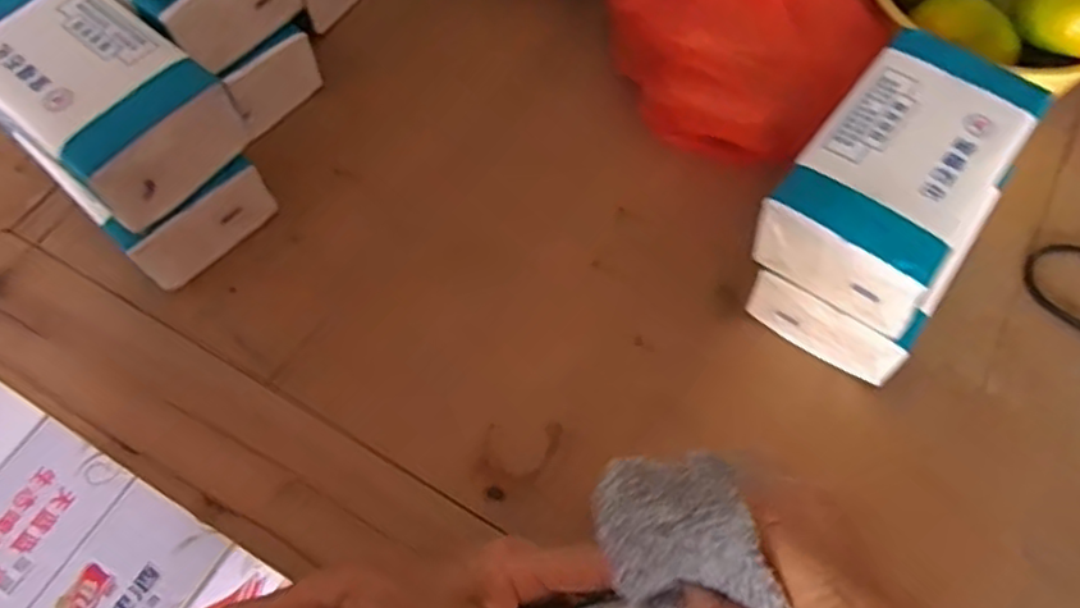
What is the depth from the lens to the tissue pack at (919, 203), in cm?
43.4
